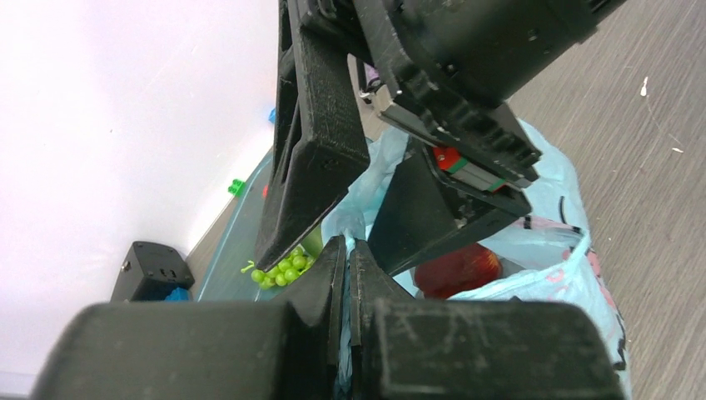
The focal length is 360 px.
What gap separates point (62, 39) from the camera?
51.4cm

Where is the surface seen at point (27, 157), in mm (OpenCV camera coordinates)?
(-488, -64, 533)

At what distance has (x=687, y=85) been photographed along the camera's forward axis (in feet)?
1.222

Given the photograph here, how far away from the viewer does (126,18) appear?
0.550 m

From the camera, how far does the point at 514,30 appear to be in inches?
4.14

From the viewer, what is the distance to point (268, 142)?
76.6cm

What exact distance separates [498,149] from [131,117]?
2.121ft

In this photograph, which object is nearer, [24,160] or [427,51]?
[427,51]

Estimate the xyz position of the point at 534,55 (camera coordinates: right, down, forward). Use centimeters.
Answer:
(5.7, -4.5, 11.2)

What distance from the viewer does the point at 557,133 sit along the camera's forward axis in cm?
42.4

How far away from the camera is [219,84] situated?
66.7cm

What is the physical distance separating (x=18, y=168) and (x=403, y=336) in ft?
2.324

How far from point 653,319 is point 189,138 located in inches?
27.62

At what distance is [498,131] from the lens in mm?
121

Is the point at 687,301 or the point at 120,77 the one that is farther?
the point at 120,77

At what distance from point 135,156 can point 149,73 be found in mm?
142

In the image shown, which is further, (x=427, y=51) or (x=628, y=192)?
(x=628, y=192)
